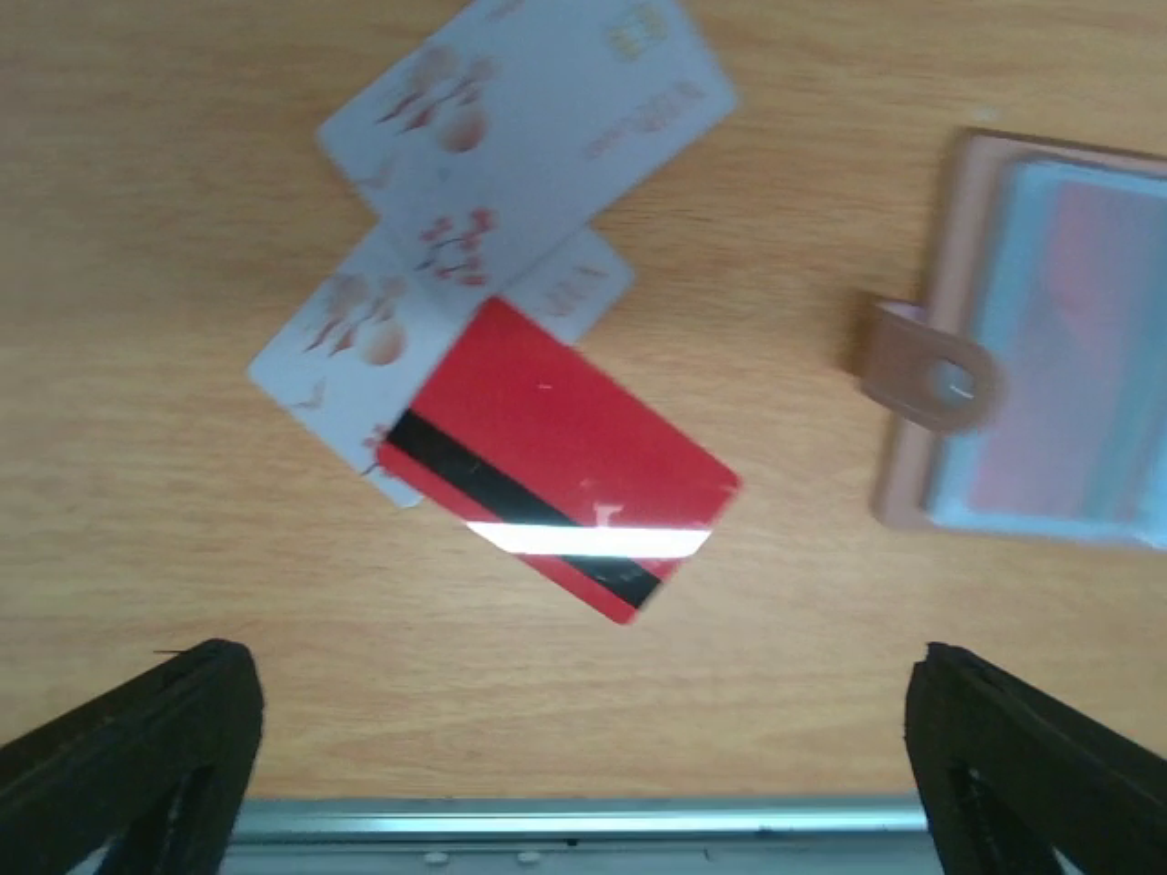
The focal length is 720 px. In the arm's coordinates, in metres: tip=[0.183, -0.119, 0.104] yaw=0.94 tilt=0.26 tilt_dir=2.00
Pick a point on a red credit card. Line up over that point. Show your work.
Red credit card: at (520, 438)
Spot straight below the gripper: (537, 477)
Offset right in the picture ≈ -0.004 m
Offset up in the picture ≈ 0.011 m
Picture right, in the arm's axes = (cos(yaw), sin(yaw)) = (cos(0.94), sin(0.94)) = (0.590, 0.808)
Picture up, in the arm's axes = (-sin(yaw), cos(yaw)) = (-0.808, 0.590)
Move = offset right × picture right + offset up × picture up = -0.004 × (0.590, 0.808) + 0.011 × (-0.808, 0.590) = (-0.011, 0.003) m
Target = tip + move = (0.183, -0.119) + (-0.011, 0.003) = (0.172, -0.116) m
Distance to move = √((-0.011)² + 0.003²) = 0.011 m
Lined up to begin with (within 0.02 m)? 0.011 < 0.02, so yes
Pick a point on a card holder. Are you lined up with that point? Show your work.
Card holder: at (1023, 383)
Spot straight below the gripper: (537, 477)
Offset right in the picture ≈ 0.127 m
Offset up in the picture ≈ 0.026 m
Picture right, in the arm's axes = (cos(yaw), sin(yaw)) = (cos(0.94), sin(0.94)) = (0.590, 0.808)
Picture up, in the arm's axes = (-sin(yaw), cos(yaw)) = (-0.808, 0.590)
Move = offset right × picture right + offset up × picture up = 0.127 × (0.590, 0.808) + 0.026 × (-0.808, 0.590) = (0.054, 0.118) m
Target = tip + move = (0.183, -0.119) + (0.054, 0.118) = (0.237, -0.001) m
Distance to move = √(0.054² + 0.118²) = 0.130 m
Lined up (within 0.02 m)? 0.130 ≥ 0.02, so no
